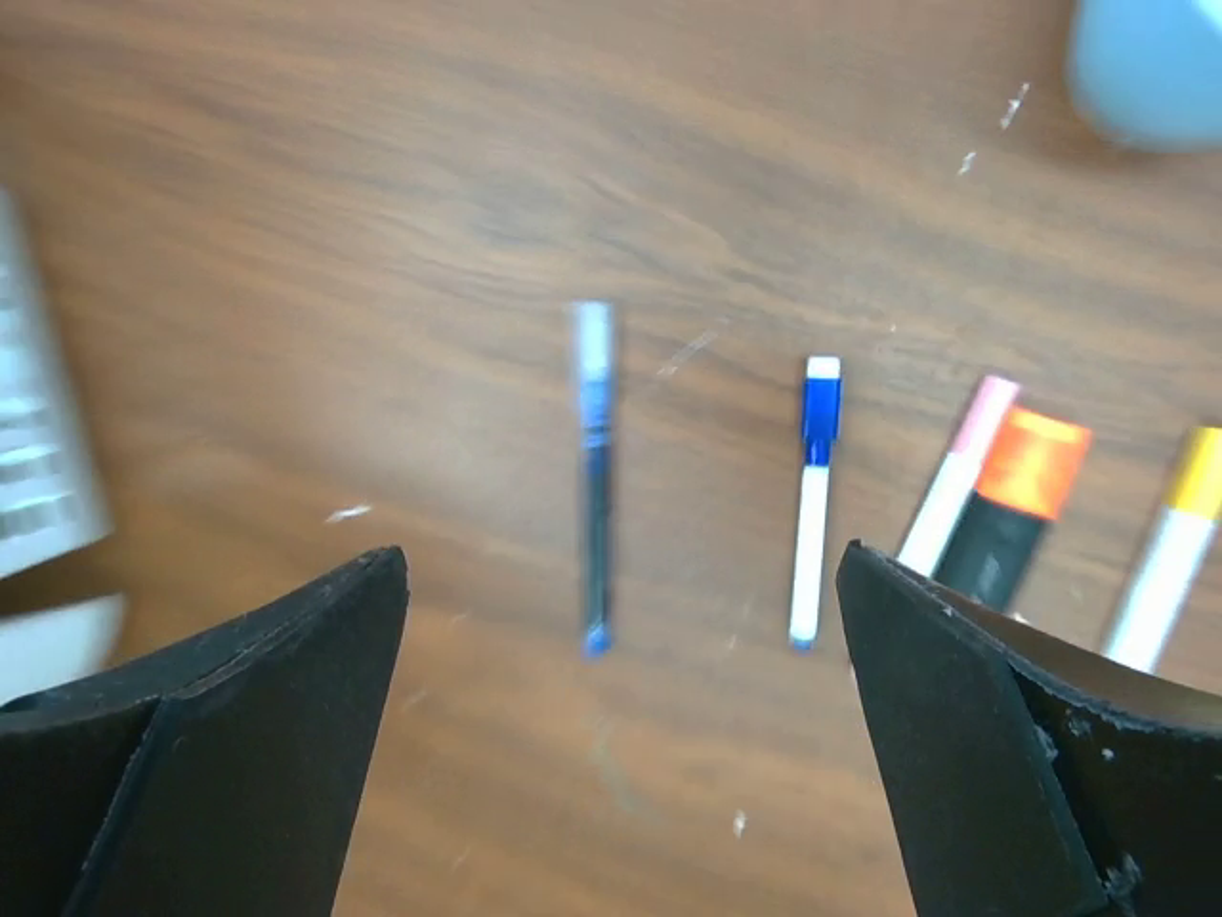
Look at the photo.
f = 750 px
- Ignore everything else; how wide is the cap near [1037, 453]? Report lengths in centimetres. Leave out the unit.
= 3.1
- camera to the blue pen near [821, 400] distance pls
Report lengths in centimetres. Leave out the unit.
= 27.9
